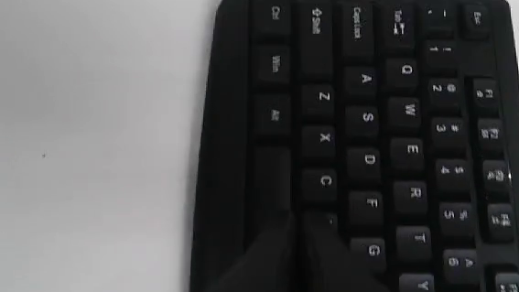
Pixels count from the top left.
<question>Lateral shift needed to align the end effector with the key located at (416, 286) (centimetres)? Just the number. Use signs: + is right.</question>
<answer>4.8</answer>
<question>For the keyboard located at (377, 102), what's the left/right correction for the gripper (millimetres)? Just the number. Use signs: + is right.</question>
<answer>38</answer>
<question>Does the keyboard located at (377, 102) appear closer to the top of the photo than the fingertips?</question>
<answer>yes</answer>
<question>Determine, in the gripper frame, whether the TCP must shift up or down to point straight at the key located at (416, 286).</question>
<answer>down</answer>
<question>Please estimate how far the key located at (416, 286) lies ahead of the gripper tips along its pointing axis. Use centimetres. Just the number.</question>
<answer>4.6</answer>
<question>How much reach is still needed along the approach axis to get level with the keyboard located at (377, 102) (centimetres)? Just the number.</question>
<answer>9.3</answer>
